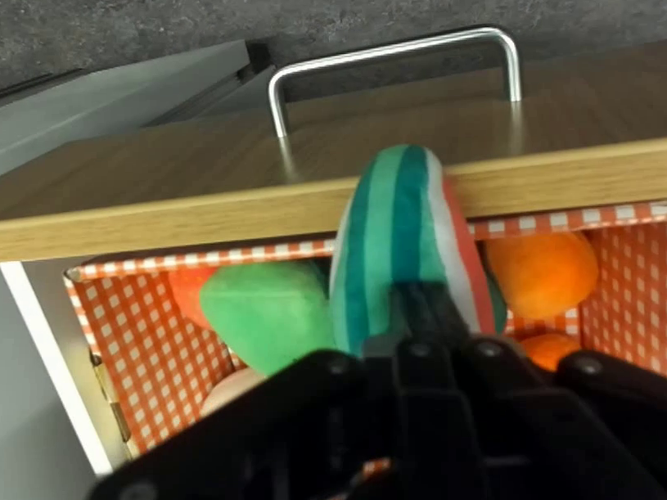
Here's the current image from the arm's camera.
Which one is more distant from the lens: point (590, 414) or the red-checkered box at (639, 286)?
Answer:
The red-checkered box at (639, 286)
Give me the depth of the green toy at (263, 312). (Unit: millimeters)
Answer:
About 268 mm
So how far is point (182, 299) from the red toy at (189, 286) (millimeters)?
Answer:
About 13 mm
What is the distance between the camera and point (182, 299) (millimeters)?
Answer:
About 325 mm
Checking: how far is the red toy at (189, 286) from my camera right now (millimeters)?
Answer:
About 317 mm
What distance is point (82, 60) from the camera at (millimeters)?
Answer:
About 1157 mm
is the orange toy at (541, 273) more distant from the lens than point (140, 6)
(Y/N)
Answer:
N
